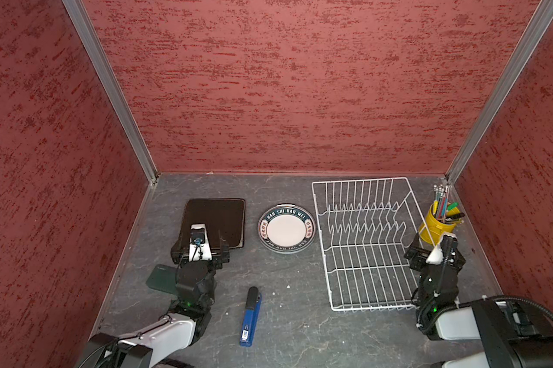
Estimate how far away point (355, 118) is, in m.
1.079
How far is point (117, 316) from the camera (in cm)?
89.3
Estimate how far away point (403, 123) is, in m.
1.100
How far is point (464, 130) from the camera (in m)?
1.138
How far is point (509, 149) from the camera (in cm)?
97.6
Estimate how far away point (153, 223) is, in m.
1.095
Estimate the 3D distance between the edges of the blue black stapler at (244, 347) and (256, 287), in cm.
15.4
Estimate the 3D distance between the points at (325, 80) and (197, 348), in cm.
85.6
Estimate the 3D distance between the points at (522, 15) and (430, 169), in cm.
57.1
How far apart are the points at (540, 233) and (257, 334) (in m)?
0.816
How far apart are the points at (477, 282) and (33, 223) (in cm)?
119.4
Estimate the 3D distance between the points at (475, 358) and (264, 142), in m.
0.894
